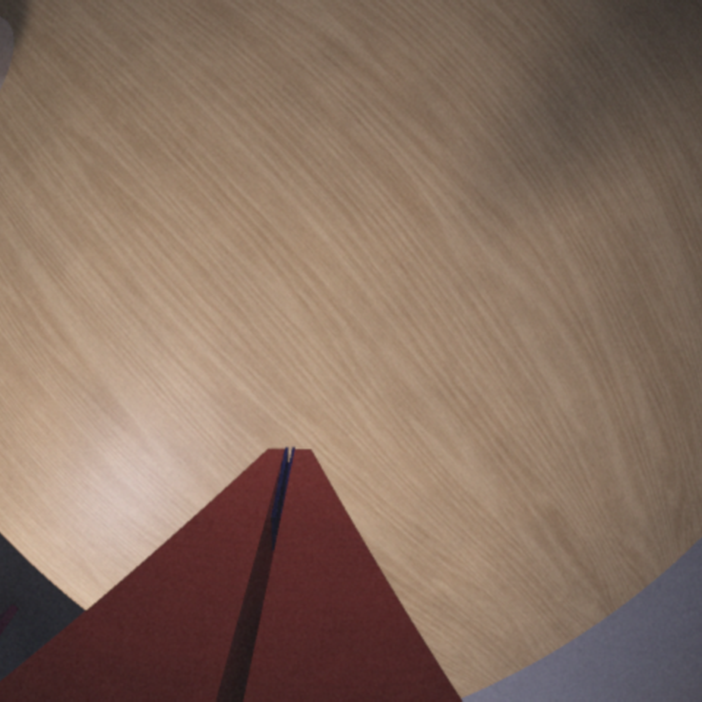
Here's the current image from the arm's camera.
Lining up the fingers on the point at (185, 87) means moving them 0.06 metres to the left and 0.16 metres up.
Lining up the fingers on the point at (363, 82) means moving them 0.03 metres to the right and 0.15 metres up.
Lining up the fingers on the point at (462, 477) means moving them 0.09 metres to the right and 0.06 metres down.
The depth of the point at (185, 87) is 0.17 metres.
